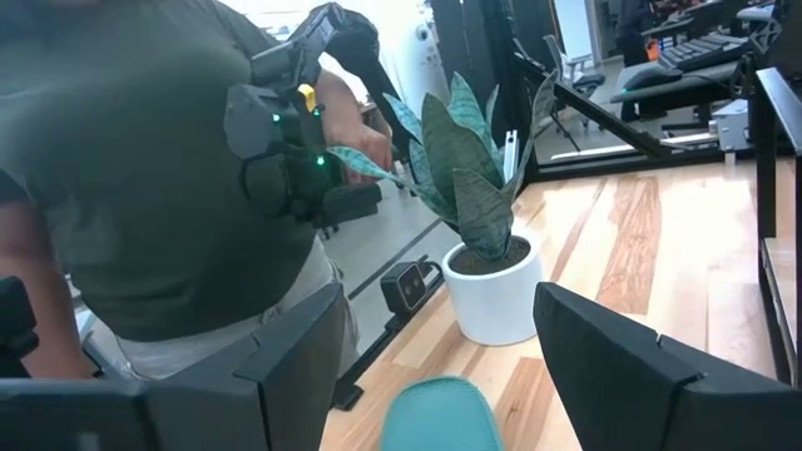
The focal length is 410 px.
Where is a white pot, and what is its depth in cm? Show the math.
Location: (494, 296)
Edges: (451, 300), (535, 284)
Size in the image = √((535 − 451)² + (300 − 284)²) = 86 px
Actual size ≈ 7.9 cm
Depth = focal length × actual size / size in the image = 410 × 7.9 / 86 = 37.7 cm
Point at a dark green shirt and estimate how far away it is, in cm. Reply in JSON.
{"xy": [182, 254], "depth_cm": 43.0}
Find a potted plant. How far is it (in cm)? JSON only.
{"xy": [464, 188], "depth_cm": 32.1}
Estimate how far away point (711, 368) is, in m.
0.062
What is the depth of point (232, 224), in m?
0.452
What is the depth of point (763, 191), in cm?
32.6
